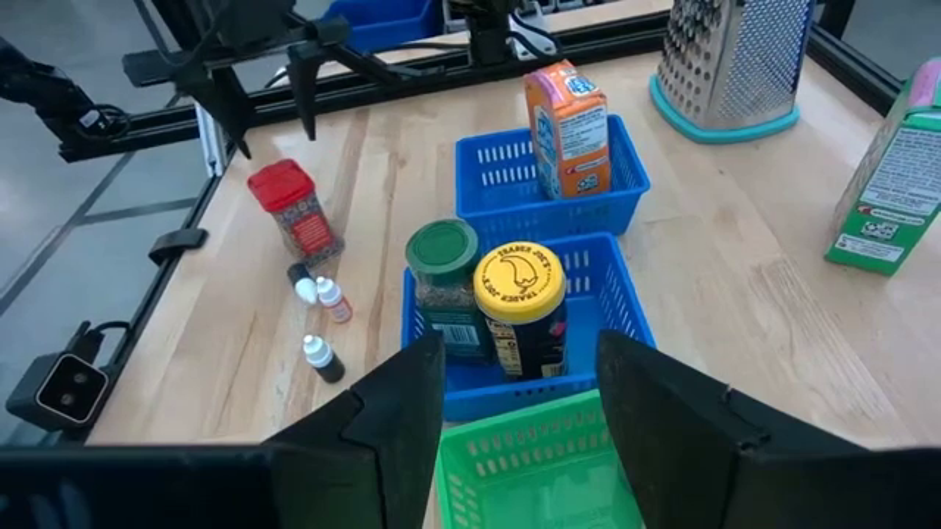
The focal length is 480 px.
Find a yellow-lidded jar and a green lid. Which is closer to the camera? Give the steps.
Yellow-lidded jar: at (521, 272), depth ≈ 25.7 cm
Green lid: at (443, 243), depth ≈ 28.6 cm
Depths: 25.7 < 28.6
Closer to the camera: yellow-lidded jar
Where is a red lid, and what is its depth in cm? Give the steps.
Pixel: (280, 184)
Endpoints: (257, 198), (303, 170)
Apparent size = √((303 − 257)² + (198 − 170)²) = 54 px
Real size ≈ 4.6 cm
Distance from the camera = focal length × real size ÷ apparent size = 480 × 4.6 ÷ 54 = 40.9 cm
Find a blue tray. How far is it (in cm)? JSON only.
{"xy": [481, 396], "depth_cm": 27.2}
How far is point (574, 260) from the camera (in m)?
0.351
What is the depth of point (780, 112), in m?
0.456
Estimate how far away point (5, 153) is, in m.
2.727
